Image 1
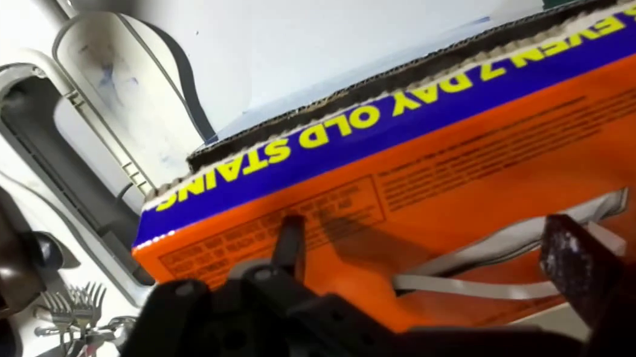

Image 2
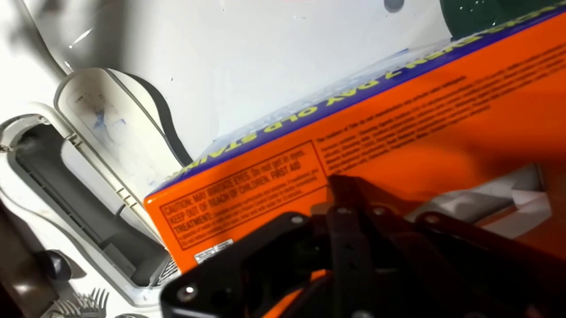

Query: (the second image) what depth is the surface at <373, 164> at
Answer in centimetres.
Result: 15.9 cm
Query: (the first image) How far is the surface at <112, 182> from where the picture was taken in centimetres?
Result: 54.4 cm
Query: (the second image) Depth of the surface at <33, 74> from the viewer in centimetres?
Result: 38.9 cm
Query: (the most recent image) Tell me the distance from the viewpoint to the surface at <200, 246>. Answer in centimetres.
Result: 15.8 cm
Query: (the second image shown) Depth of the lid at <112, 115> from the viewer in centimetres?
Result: 39.2 cm
